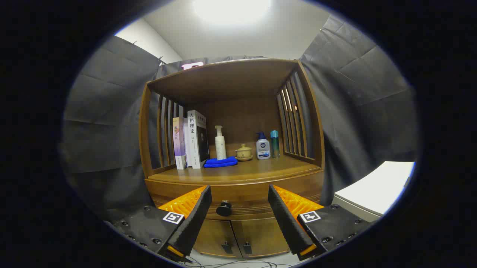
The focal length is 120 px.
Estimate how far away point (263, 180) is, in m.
0.272
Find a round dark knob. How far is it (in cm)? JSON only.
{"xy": [224, 209], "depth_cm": 22.0}
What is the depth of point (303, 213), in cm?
7.1
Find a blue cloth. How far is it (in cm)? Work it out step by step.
Position in the image: (212, 163)
Edges: (204, 163), (237, 160)
Span in the image = √((237 − 204)² + (163 − 160)²) = 33 px
True span ≈ 12.9 cm
Distance = focal length × true span ÷ span in the image = 120 × 12.9 ÷ 33 = 46.9 cm
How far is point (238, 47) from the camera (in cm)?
182.1
